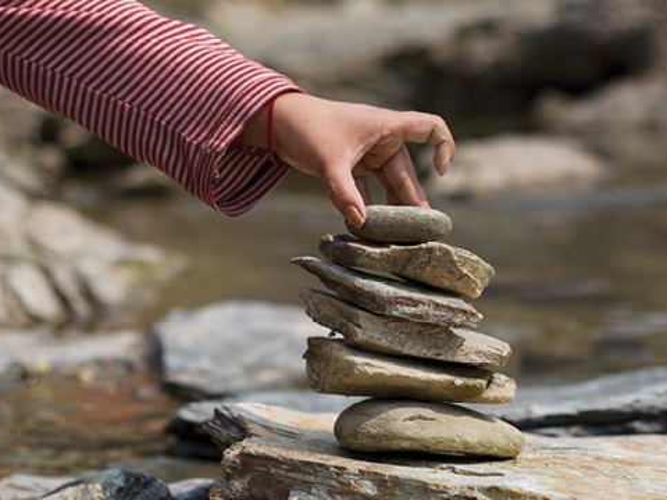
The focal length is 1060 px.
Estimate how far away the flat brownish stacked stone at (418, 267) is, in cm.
221.9
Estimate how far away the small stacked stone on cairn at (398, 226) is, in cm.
218.2
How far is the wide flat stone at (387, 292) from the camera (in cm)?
220.9
